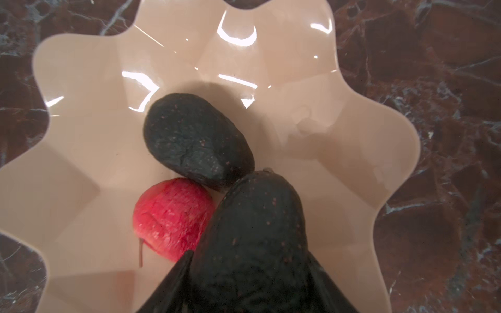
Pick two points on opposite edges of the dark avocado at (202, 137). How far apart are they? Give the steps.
Actual size ≈ 4.9 cm
Opposite edges: (175, 171), (222, 113)
Size in pixels = sqrt((222 - 175)^2 + (171 - 113)^2) = 75 px
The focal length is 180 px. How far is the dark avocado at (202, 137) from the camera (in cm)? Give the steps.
Depth = focal length * actual size / size in pixels = 180 * 4.9 / 75 = 11.8 cm
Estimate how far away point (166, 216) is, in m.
0.11
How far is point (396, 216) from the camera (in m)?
0.15
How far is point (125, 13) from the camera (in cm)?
19.7
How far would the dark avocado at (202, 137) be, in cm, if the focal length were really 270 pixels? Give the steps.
Depth = focal length * actual size / size in pixels = 270 * 4.9 / 75 = 17.6 cm
